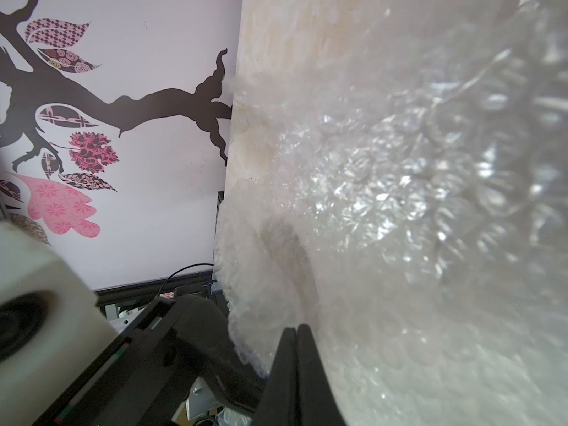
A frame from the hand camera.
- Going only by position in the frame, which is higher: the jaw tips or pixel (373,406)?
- The jaw tips
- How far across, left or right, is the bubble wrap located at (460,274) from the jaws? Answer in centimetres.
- Right 9 cm
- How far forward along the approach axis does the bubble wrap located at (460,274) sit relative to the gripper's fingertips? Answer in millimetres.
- Approx. 41 mm
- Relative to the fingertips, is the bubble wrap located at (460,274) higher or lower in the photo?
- Higher
